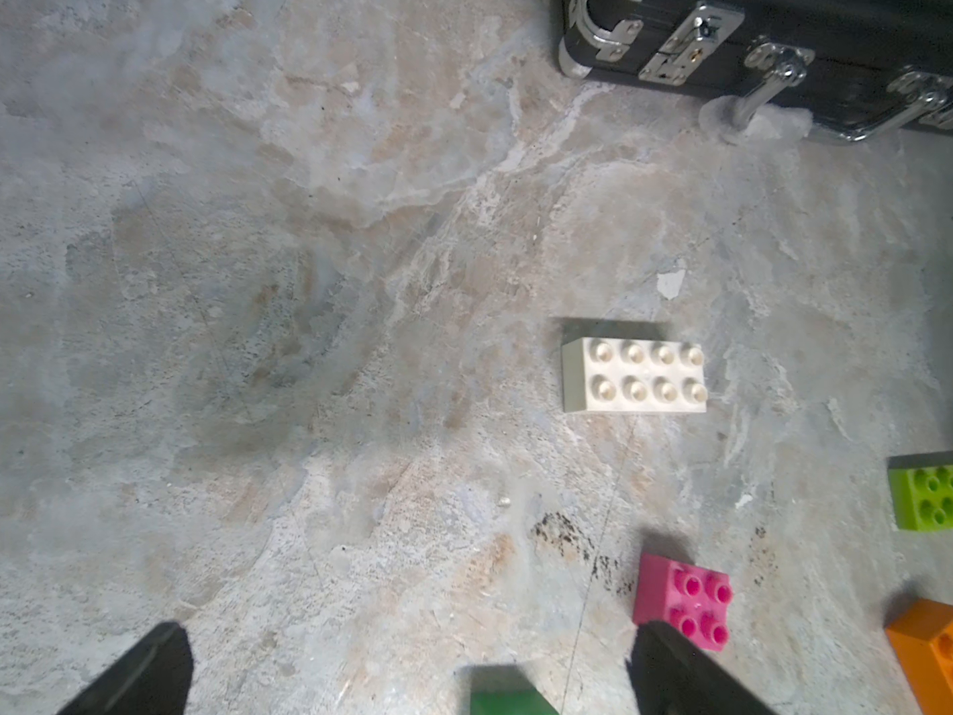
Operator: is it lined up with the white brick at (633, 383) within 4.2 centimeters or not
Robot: No.
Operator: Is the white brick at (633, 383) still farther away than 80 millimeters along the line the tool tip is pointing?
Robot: Yes.
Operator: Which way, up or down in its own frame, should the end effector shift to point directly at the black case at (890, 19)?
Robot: up
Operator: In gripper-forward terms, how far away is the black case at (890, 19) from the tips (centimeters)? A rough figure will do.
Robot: 20
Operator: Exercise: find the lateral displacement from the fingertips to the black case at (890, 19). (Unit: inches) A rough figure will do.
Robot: right: 9
